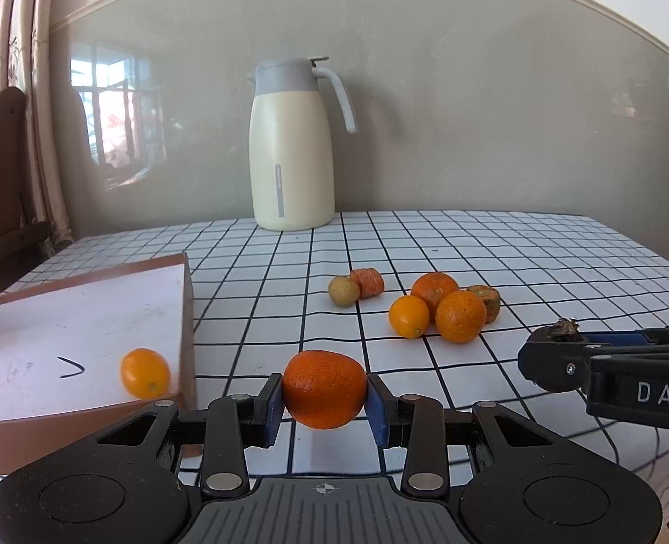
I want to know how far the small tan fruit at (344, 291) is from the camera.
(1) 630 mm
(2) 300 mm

2

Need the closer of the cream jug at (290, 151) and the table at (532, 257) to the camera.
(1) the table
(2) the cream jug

1

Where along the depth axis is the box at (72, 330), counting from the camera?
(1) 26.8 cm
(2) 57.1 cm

1

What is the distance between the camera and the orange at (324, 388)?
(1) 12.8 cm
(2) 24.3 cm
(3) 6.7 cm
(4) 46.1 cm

1

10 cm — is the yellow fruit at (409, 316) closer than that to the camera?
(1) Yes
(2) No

2

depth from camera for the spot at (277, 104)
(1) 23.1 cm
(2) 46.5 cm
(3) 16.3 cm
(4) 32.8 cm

2

